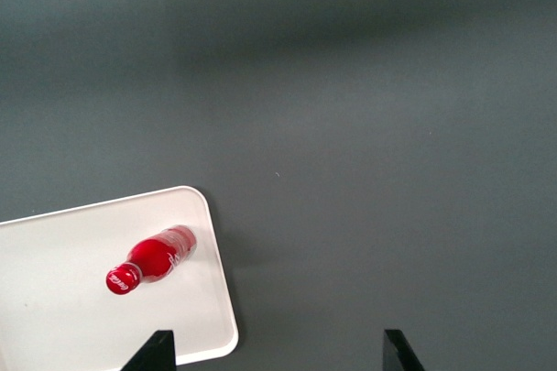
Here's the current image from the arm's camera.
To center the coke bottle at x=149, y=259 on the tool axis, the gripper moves 6 inches to the left and 1 inch down.
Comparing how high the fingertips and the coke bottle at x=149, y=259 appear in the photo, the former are lower.
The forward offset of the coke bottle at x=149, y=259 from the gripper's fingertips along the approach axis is 9 inches.
